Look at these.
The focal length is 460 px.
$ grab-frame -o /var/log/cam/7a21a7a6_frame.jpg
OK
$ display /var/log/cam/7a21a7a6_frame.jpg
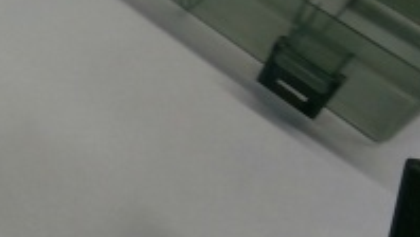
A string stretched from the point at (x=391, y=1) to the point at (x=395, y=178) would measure 3 inches.
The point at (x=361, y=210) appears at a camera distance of 7 inches.
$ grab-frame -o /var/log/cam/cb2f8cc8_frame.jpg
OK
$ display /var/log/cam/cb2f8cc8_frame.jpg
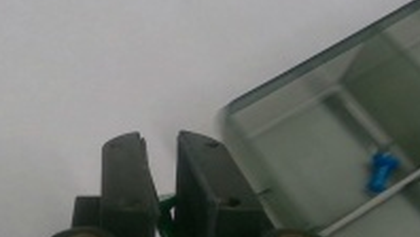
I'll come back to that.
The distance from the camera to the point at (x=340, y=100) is 8 inches.
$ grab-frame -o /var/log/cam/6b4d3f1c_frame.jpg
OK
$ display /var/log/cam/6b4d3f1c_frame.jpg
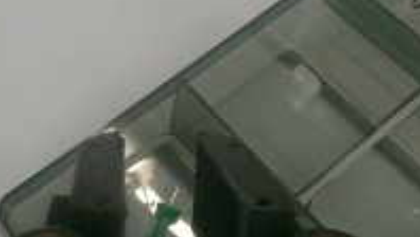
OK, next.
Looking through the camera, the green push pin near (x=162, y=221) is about 6 inches away.
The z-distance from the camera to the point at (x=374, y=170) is 7 inches.
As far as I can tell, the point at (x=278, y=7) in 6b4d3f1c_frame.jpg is 6 inches from the camera.
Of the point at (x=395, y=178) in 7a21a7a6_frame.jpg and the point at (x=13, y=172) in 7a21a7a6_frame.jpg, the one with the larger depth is the point at (x=395, y=178) in 7a21a7a6_frame.jpg.
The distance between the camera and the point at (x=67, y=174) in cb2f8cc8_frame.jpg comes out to 7 inches.
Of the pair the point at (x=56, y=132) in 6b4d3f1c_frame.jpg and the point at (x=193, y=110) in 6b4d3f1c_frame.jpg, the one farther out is the point at (x=56, y=132) in 6b4d3f1c_frame.jpg.
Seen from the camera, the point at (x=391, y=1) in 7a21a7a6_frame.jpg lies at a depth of 9 inches.
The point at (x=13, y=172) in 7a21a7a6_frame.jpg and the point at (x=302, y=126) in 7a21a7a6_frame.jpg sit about 4 inches from each other.
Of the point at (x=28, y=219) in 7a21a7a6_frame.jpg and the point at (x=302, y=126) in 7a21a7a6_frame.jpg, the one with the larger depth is the point at (x=302, y=126) in 7a21a7a6_frame.jpg.
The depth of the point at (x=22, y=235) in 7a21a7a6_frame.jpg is 6 inches.
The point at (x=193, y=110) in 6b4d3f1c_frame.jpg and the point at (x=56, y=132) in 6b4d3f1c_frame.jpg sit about 2 inches from each other.
